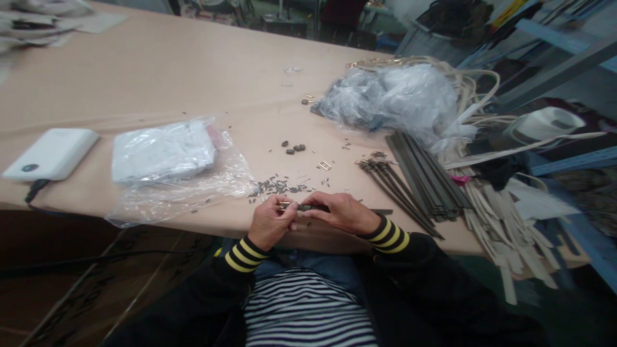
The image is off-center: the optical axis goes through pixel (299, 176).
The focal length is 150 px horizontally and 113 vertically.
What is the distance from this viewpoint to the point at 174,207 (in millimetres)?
282

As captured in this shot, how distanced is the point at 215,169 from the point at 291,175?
16.5 cm

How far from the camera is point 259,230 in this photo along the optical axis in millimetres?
221

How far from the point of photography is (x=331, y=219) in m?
0.218

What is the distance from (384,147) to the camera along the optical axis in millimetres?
437

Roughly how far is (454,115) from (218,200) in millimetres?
626

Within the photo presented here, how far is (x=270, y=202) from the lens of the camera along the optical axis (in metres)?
0.244

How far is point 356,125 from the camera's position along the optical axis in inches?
17.75

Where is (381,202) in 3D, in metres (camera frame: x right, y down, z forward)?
(0.179, 0.076, 0.333)

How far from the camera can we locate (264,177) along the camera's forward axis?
0.334m

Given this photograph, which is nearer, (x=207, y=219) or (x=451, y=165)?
(x=207, y=219)

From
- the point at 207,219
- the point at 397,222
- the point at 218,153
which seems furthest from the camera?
the point at 218,153

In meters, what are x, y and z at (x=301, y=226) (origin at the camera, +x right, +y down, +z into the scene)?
(0.005, 0.123, 0.282)

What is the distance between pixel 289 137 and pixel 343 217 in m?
0.305

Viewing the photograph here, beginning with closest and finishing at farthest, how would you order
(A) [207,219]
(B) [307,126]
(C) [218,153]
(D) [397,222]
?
(A) [207,219], (D) [397,222], (C) [218,153], (B) [307,126]

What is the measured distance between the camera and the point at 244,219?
0.292 m

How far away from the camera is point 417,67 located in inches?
19.83

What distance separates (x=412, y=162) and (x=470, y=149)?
0.439 feet

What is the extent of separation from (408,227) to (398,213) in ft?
0.127

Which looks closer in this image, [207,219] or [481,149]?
[207,219]

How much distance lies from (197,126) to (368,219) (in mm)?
404

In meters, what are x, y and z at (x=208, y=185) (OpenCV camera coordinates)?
(-0.177, 0.026, 0.301)
